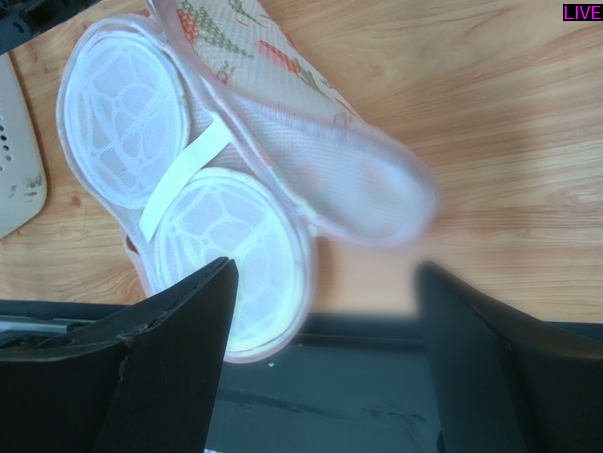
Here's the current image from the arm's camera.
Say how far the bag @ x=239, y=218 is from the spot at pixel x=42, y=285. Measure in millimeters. around 341 mm
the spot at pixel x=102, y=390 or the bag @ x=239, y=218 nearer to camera the spot at pixel x=102, y=390
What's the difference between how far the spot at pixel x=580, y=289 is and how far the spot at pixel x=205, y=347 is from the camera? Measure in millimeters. around 111 mm
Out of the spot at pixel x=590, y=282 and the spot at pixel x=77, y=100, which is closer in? the spot at pixel x=590, y=282
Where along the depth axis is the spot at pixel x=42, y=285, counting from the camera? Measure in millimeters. around 515 mm
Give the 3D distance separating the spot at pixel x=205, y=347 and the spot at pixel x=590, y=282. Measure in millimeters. around 223 mm
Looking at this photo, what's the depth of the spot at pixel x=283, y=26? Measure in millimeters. around 296 mm
